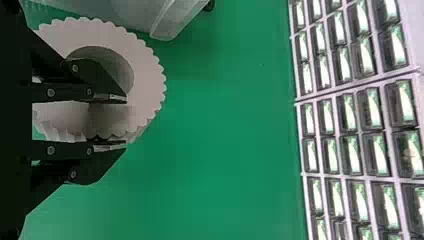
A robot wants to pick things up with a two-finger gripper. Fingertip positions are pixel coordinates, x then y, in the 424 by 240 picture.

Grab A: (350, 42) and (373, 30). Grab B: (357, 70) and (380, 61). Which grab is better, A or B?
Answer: B

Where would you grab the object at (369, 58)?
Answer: [[364, 33], [369, 77]]

